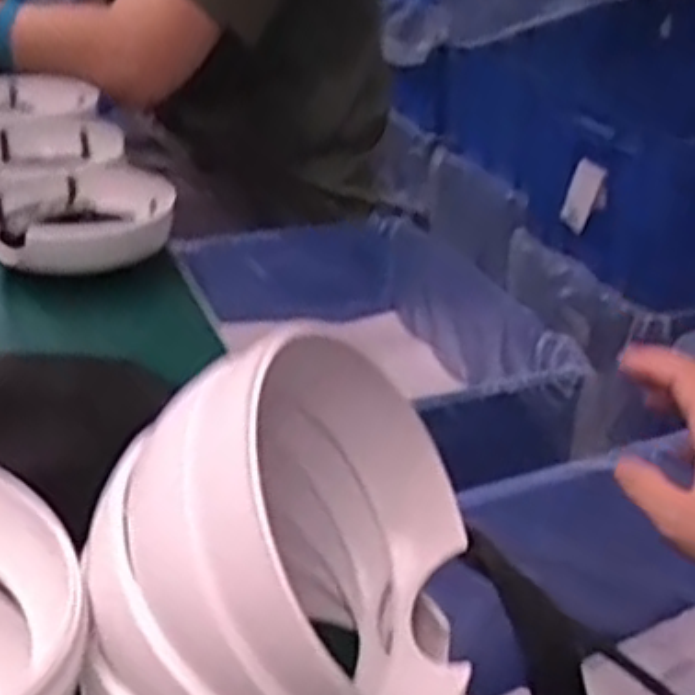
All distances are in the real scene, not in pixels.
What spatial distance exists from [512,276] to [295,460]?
5.161 ft

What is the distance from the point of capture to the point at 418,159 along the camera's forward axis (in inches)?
104.12

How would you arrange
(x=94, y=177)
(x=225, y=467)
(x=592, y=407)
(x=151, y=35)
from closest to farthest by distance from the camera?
(x=225, y=467), (x=94, y=177), (x=592, y=407), (x=151, y=35)

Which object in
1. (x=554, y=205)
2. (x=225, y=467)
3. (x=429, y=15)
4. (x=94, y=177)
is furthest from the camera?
(x=429, y=15)

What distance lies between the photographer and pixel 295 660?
0.843ft

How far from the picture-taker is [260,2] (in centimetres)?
119.0

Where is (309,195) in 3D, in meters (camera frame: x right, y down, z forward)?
(-0.046, -0.186, 1.338)

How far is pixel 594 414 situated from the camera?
92.4cm

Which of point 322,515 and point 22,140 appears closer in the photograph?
point 322,515

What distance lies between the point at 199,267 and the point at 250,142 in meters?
0.19

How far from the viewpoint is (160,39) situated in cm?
108.9

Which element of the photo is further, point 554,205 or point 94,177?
point 554,205

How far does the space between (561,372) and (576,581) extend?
0.20 metres

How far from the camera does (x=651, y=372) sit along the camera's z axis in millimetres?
485

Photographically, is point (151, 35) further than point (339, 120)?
No

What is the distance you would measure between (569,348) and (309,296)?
36.9 cm

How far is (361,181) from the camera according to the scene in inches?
55.27

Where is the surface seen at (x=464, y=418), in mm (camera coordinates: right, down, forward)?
(98, 60, 898)

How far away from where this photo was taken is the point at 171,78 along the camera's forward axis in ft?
3.67

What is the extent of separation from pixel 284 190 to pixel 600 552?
0.69m

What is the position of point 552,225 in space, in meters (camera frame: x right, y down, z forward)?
(0.370, -0.220, 1.940)

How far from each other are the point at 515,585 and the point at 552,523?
1.275 ft

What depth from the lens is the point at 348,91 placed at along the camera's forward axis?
4.410 ft
